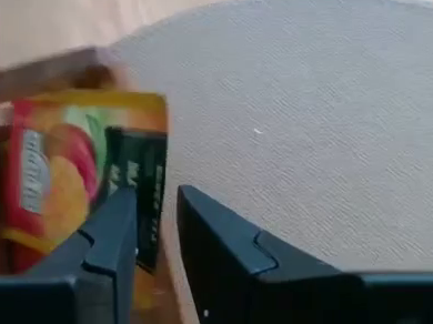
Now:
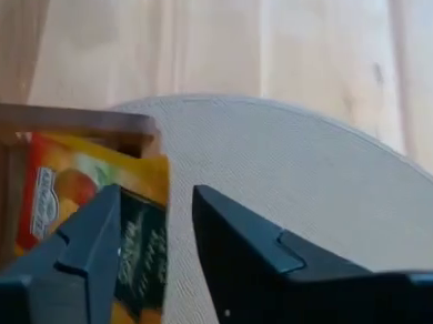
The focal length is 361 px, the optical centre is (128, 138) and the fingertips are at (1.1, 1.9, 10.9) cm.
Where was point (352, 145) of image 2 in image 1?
[363, 11]
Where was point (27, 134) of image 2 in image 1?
out of view
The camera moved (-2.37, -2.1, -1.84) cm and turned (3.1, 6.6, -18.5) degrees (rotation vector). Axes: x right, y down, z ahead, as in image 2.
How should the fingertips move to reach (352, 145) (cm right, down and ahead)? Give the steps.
Same point in image 1: (363, 11)
Lens distortion: small
Without the rotation = (363, 11) rotated by (-3.1, -6.6, 18.5) degrees = (328, 108)
Parallax in y = 108 - 145 = -37 px
Pixels from centre = 108 - 138 = -30 px
Depth = (focal length · move down - pixels from centre · move ahead) / parallax = (361 · (-2.1) - (-30) · (-1.84)) / (-37) = (-758.1 - 55.2) / (-37) = -813.3 / (-37) = 22.0 cm
Right of the camera = (x - centre x) · depth / focal length = (352 - 128) · 22.0 / 361 = 13.7 cm
Down from the camera = (y - centre y) · depth / focal length = (145 - 138) · 22.0 / 361 = 0.4 cm
From the fingertips = (right, down, depth) - fingertips = (13.7, 0.4, 22.0) - (1.1, 1.9, 10.9) = (12.6, -1.5, 11.1) cm
Would the fingertips close on that exact spot? no
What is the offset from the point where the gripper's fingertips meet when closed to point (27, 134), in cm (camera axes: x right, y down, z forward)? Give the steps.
Same point in image 1: out of view, so can't triangulate
Depth ≈ 14.6 cm
Right of the camera = (x - centre x) · depth / focal length = (27 - 128) · 14.6 / 361 = -4.1 cm
Down from the camera = (y - centre y) · depth / focal length = (134 - 138) · 14.6 / 361 = -0.2 cm
From the fingertips = (right, down, depth) - fingertips = (-4.1, -0.2, 14.6) - (1.1, 1.9, 10.9) = (-5.2, -2.1, 3.7) cm
Would the fingertips close on that exact spot? no
